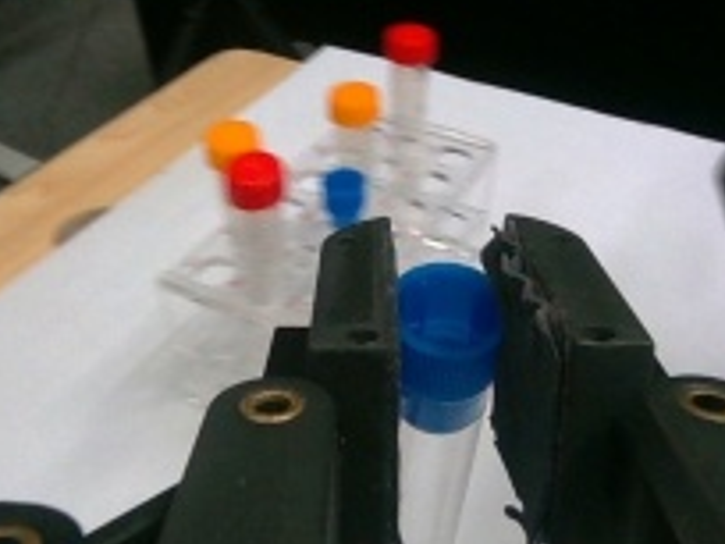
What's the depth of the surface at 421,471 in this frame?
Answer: 0.104 m
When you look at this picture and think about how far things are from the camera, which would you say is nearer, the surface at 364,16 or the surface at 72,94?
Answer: the surface at 364,16
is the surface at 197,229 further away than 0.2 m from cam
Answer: yes
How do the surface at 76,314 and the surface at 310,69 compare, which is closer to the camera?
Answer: the surface at 76,314
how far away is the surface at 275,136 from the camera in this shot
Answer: 0.515 m
